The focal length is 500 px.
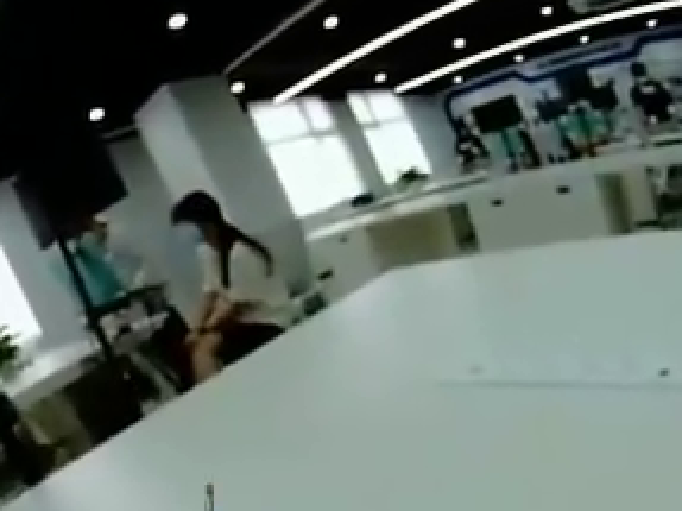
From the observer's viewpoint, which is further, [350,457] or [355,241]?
[355,241]

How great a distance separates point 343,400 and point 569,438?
0.880 feet

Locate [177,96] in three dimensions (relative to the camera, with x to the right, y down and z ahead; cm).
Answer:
(-126.2, -140.6, 397.5)

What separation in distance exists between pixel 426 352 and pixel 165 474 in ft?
1.106

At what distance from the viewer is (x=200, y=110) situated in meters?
4.111

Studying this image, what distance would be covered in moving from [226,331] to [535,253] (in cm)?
151.4

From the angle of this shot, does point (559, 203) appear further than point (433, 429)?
Yes

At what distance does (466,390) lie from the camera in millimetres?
463

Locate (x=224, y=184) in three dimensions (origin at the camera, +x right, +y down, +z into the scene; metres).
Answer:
(-0.927, -0.609, 4.092)

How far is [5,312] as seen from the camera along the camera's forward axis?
11.521ft

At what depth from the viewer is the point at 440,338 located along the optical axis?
635 millimetres

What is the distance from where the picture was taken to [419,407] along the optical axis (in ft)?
1.512

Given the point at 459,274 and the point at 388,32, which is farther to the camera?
the point at 388,32

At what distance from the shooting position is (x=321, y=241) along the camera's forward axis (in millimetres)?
3412

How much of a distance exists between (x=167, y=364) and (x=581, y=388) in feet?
6.882

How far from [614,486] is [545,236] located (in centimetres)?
245.6

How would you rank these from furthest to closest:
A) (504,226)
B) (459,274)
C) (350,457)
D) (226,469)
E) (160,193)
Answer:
(160,193)
(504,226)
(459,274)
(226,469)
(350,457)

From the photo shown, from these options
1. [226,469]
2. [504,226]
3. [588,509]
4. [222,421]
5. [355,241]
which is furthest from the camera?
[355,241]

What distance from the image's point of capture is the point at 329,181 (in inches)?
229.66

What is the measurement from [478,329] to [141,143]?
15.667 feet

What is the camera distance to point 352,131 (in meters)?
6.214

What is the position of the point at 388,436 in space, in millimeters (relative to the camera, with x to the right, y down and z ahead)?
(46, 154, 421)

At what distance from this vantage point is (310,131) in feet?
19.326
